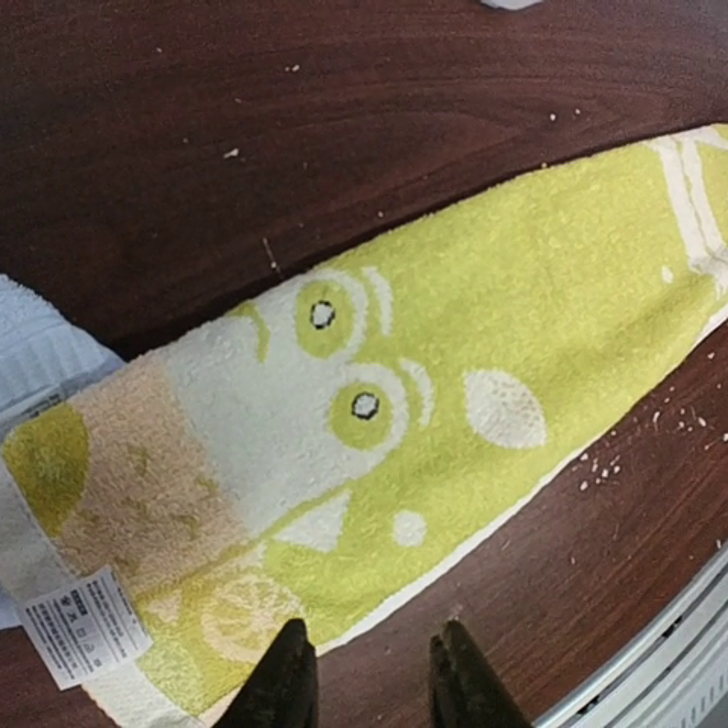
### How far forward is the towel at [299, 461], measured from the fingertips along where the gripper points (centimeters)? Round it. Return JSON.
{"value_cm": 7}

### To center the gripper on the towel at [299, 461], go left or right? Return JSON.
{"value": "left"}

